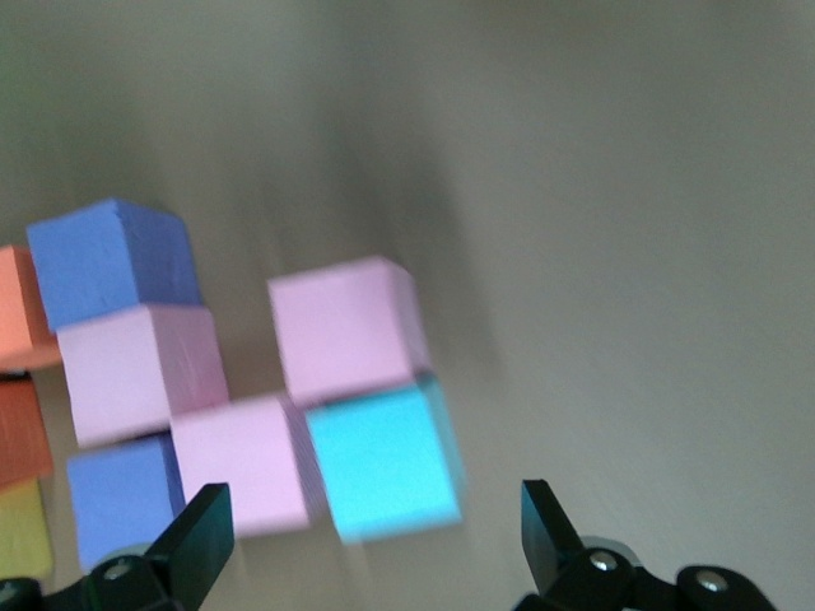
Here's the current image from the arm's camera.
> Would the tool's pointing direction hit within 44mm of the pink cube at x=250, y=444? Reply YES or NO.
NO
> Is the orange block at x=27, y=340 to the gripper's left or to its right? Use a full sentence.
Relative to the end effector, the orange block at x=27, y=340 falls on the left.
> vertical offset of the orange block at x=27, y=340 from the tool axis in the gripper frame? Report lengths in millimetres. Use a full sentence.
The gripper's vertical error to the orange block at x=27, y=340, expressed in its own frame, is 29mm up.
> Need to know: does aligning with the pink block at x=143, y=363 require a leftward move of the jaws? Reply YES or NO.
YES
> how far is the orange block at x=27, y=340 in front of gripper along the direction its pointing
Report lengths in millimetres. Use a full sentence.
Only counting the approach direction, the orange block at x=27, y=340 is forward of the fingertip plane by 114mm.
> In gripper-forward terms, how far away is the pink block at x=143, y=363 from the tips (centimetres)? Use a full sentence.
For the fingertips to be even with the pink block at x=143, y=363, the arm must advance 10.3cm.
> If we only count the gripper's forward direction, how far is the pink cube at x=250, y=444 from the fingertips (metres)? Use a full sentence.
In the gripper's forward direction, the gap from the tips to the pink cube at x=250, y=444 measures 0.083m.
